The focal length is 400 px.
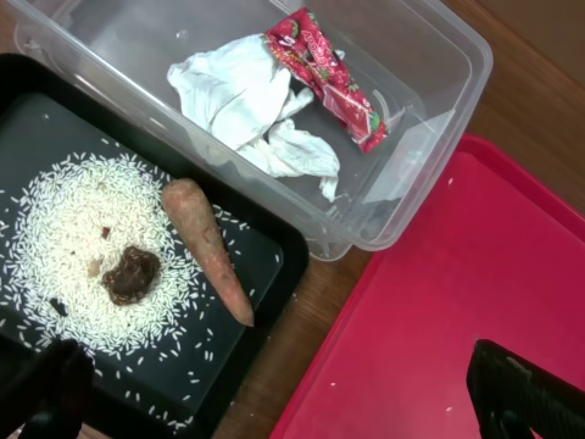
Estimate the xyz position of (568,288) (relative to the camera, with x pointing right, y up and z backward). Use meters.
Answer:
(0.282, -0.070, -0.410)

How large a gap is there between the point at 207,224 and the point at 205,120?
0.09 meters

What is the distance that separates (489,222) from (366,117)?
0.543ft

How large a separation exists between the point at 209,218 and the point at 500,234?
28.7 centimetres

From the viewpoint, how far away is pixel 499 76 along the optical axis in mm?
426

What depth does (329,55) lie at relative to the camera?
34.5 centimetres

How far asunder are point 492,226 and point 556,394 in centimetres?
36.2

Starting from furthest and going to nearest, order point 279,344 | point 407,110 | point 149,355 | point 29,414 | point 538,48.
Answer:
1. point 538,48
2. point 407,110
3. point 279,344
4. point 149,355
5. point 29,414

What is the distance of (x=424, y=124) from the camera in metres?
0.33

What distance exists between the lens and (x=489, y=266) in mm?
388

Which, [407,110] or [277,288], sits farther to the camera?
[407,110]

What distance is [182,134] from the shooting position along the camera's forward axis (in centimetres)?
25.1

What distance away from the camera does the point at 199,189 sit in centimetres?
29.8

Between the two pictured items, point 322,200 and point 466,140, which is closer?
point 322,200

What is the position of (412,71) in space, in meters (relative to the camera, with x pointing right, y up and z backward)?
(0.106, 0.131, -0.353)

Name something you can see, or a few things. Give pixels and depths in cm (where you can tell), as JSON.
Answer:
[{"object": "brown carrot-shaped stick", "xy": [205, 248], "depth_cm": 29.5}, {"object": "clear plastic rectangular tub", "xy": [133, 49]}, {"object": "loose white rice grains", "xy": [72, 232], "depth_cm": 29.4}, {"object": "crumpled red wrapper", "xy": [330, 74], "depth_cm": 34.1}, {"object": "crumpled white napkin", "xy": [254, 104], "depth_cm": 32.6}]

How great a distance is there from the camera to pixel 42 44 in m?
0.30

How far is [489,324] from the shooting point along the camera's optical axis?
0.38 meters
